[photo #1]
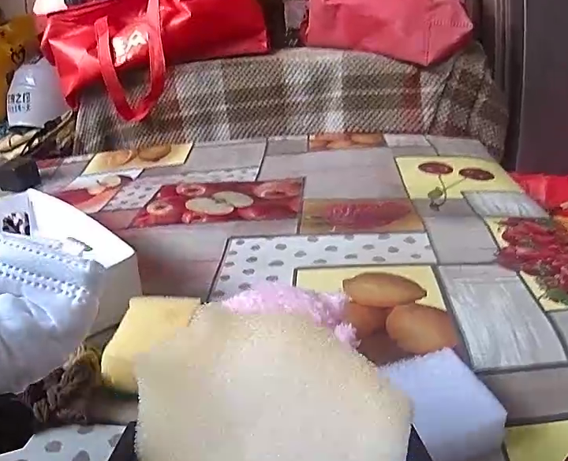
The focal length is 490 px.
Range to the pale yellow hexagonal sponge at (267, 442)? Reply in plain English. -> Looks like 9.5 centimetres.
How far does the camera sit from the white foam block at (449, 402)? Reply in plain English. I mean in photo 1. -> 18.8 centimetres.
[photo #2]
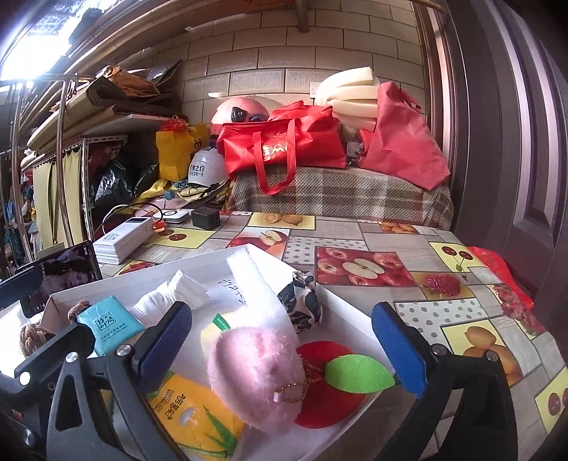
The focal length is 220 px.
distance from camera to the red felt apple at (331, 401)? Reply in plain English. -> It's about 10.1 centimetres away.
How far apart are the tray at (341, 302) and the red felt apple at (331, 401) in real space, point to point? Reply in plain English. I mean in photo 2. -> They're about 11.0 centimetres apart.
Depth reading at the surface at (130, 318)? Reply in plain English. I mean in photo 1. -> The camera is 24.8 centimetres from the surface at (130, 318).
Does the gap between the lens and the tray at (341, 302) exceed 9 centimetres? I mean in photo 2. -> yes
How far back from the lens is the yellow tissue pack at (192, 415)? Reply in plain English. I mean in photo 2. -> Approximately 9.4 centimetres.
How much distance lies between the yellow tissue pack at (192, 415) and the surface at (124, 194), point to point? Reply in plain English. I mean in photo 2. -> Roughly 96.2 centimetres.
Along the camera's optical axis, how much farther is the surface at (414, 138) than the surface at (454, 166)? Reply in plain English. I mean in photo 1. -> 9.5 centimetres behind.
